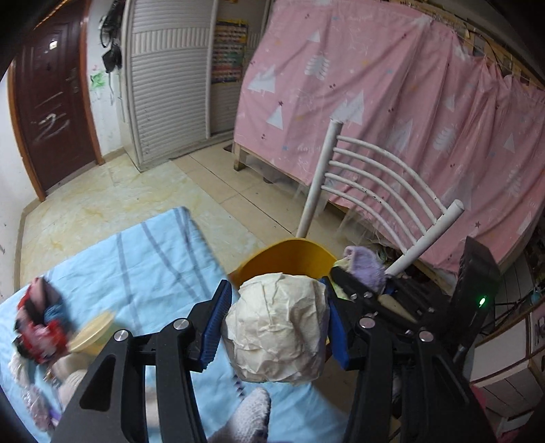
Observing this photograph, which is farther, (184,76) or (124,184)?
(124,184)

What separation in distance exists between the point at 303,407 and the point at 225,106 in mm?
2267

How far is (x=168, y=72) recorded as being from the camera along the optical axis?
112.3 cm

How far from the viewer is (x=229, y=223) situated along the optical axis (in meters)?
1.313

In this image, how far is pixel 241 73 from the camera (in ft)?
5.388

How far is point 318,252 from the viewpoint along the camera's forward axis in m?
0.444

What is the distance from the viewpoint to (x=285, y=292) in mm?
84

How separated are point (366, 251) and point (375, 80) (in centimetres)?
107.4

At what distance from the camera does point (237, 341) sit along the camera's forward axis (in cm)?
8.0

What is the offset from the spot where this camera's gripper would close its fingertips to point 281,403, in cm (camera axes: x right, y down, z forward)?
(0.8, 13.0, 2.2)

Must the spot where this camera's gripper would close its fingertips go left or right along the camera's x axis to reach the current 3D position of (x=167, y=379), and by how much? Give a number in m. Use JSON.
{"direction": "left", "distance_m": 0.032}

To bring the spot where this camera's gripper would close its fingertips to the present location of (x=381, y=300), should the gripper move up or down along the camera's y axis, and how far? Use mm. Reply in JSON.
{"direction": "down", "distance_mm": 37}

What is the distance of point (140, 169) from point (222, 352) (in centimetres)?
188.0

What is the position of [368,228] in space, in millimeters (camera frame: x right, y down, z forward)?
(537, -23, 1098)

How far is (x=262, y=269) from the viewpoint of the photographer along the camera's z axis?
43.6cm

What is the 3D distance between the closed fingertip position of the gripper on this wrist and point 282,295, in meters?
0.049

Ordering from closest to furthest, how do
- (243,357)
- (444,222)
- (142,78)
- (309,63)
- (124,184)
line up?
(243,357), (444,222), (309,63), (142,78), (124,184)

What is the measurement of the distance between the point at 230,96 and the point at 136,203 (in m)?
1.377

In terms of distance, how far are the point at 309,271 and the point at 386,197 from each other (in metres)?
0.835

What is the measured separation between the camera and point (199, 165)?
5.582 ft

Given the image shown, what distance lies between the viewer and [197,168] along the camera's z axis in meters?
1.657

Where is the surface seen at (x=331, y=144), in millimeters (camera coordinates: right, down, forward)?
(141, -214, 462)

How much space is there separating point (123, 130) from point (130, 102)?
48.1cm

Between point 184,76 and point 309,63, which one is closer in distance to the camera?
point 309,63

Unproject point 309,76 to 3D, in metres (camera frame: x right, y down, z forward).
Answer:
(0.205, -0.901, 0.954)

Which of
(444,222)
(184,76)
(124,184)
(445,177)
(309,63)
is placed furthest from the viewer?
(124,184)

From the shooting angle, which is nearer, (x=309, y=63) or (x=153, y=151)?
(x=309, y=63)
